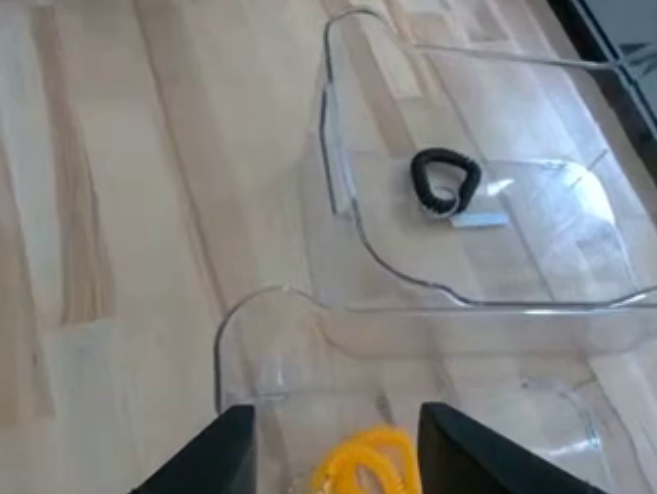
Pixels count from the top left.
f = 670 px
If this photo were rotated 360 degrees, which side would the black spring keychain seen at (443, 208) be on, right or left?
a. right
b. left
a. right
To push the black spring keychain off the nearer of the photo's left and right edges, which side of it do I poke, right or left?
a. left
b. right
a. left
